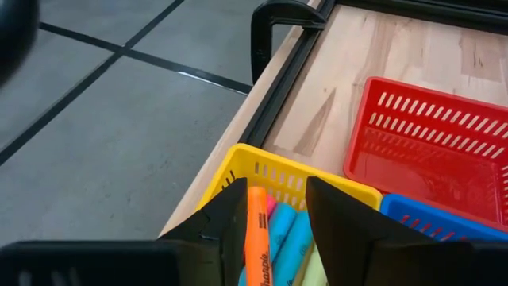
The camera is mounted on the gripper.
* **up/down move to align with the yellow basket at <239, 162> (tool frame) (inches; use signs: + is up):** -1.0
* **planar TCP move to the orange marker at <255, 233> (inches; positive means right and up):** -0.4, -2.6
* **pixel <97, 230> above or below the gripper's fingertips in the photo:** below
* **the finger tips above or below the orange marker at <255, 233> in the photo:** above
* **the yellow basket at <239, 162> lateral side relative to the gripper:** left
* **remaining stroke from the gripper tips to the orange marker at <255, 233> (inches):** 2.1
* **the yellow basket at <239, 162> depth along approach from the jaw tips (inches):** 3.5
